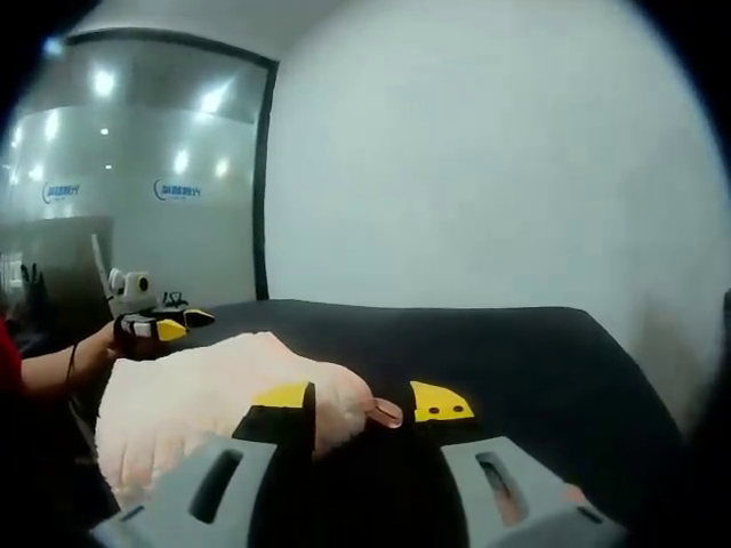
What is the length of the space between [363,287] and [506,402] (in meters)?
0.636

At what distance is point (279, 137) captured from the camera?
1.070m

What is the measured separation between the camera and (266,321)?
513 mm

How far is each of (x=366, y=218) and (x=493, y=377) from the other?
627 millimetres

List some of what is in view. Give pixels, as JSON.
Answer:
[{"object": "glass partition", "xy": [136, 206]}]

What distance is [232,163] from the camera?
103.9 cm

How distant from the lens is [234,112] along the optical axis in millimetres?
996

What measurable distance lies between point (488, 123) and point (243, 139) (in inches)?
47.58

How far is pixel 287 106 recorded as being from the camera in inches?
40.41

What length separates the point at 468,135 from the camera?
510 mm

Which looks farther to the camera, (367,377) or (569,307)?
(569,307)

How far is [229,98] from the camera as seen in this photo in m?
0.949

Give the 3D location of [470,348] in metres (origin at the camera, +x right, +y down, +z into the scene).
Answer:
(0.142, 0.101, 0.292)

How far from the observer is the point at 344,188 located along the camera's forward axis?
2.626ft

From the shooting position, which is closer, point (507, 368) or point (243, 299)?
point (507, 368)

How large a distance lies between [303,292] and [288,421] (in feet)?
3.103

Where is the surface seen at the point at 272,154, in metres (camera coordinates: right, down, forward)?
(-0.488, -0.632, 1.108)

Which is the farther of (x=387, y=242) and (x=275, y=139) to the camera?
(x=275, y=139)
